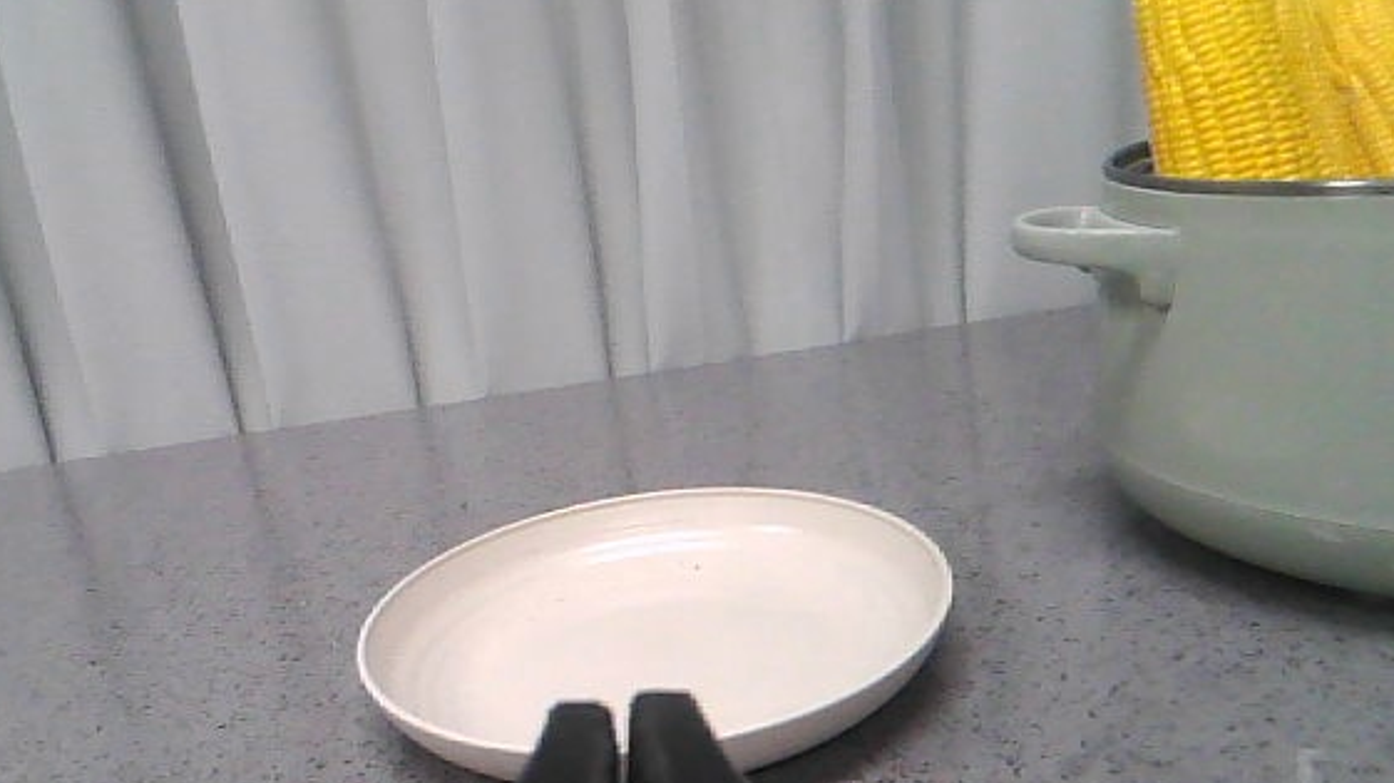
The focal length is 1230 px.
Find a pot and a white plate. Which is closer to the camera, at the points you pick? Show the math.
Pot: at (1271, 309), depth ≈ 36.9 cm
White plate: at (783, 607), depth ≈ 44.0 cm
Compare the depths: 36.9 < 44.0
Closer: pot
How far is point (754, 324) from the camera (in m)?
0.845
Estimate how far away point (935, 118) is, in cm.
80.8
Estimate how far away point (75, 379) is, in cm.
82.2
